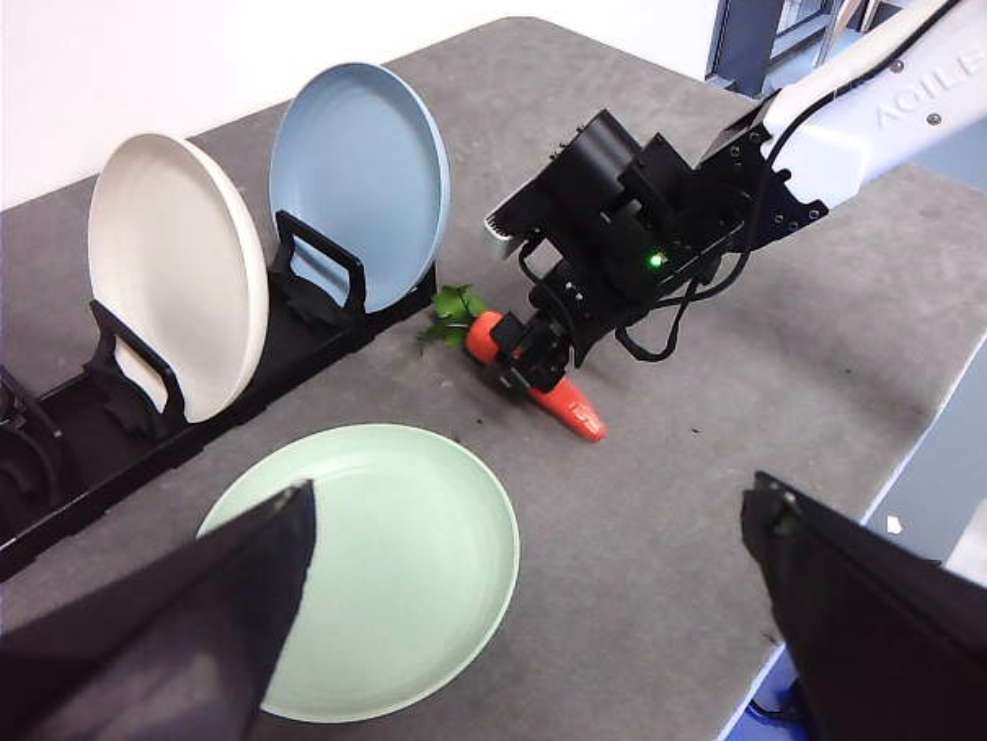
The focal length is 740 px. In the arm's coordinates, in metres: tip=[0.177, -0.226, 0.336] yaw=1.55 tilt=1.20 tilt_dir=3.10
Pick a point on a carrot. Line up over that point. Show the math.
Carrot: pixel (566, 402)
Where the gripper would land: below the image
Offset right in the image: about 0.037 m
Offset up in the image: about 0.311 m
Image right, in the arm's axes = (cos(yaw), sin(yaw)) = (cos(1.55), sin(1.55)) = (0.021, 1.000)
Image up, in the arm's axes = (-sin(yaw), cos(yaw)) = (-1.000, 0.021)
Move = offset right * image right + offset up * image up = 0.037 * (0.021, 1.000) + 0.311 * (-1.000, 0.021) = (-0.310, 0.044) m
New position = tip + move = (0.177, -0.226) + (-0.310, 0.044) = (-0.133, -0.182) m
Length of the move = sqrt((-0.310)^2 + 0.044^2) = 0.313 m
Lined up before the move (within 0.02 m)? 0.313 >= 0.02, so no
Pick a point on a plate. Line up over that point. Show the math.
Plate: pixel (415, 562)
Where the gripper would land: below the image
Offset right in the image: about -0.064 m
Offset up in the image: about 0.185 m
Image right, in the arm's axes = (cos(yaw), sin(yaw)) = (cos(1.55), sin(1.55)) = (0.021, 1.000)
Image up, in the arm's axes = (-sin(yaw), cos(yaw)) = (-1.000, 0.021)
Move = offset right * image right + offset up * image up = -0.064 * (0.021, 1.000) + 0.185 * (-1.000, 0.021) = (-0.186, -0.060) m
New position = tip + move = (0.177, -0.226) + (-0.186, -0.060) = (-0.009, -0.286) m
Length of the move = sqrt((-0.186)^2 + (-0.060)^2) = 0.195 m
Lined up before the move (within 0.02 m)? 0.195 >= 0.02, so no
